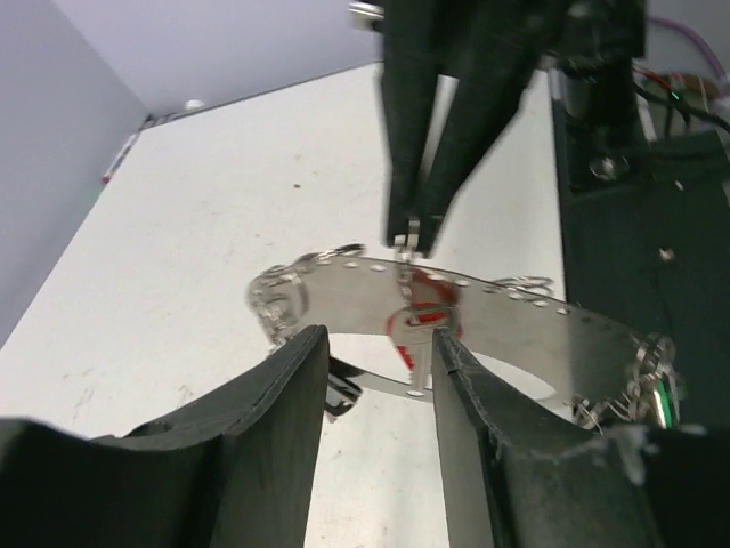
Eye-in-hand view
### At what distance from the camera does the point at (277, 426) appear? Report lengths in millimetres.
The depth is 90 millimetres.

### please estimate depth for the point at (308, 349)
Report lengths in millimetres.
It's about 122 millimetres away.

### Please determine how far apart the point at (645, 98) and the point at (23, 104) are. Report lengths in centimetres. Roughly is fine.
Best guess: 84 centimetres.

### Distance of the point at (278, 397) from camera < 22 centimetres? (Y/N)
Y

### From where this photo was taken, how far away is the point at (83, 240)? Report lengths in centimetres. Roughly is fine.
I'd estimate 76 centimetres.

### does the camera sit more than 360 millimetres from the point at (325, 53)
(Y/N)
Y

